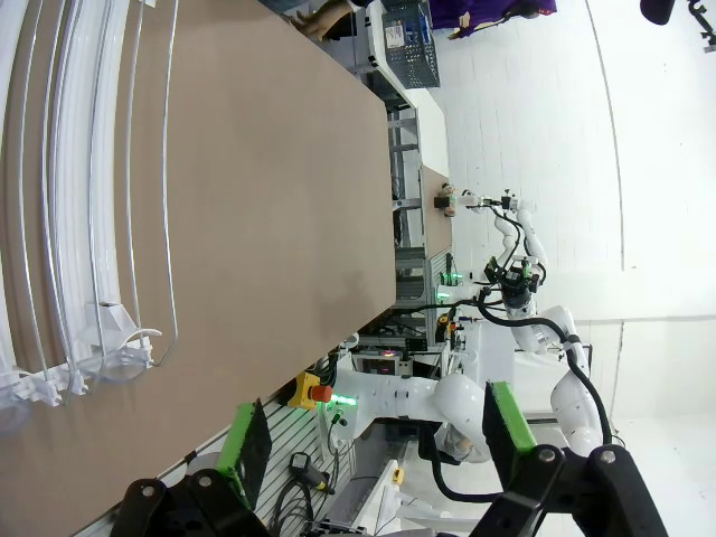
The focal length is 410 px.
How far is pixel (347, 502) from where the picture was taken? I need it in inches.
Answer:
43.8 inches
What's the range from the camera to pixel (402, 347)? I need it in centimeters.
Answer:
284.7 centimeters
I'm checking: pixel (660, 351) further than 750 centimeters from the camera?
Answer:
Nope
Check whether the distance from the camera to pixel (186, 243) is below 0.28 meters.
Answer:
Nope
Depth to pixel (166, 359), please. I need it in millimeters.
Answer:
371 millimeters
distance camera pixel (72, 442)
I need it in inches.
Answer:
10.2 inches
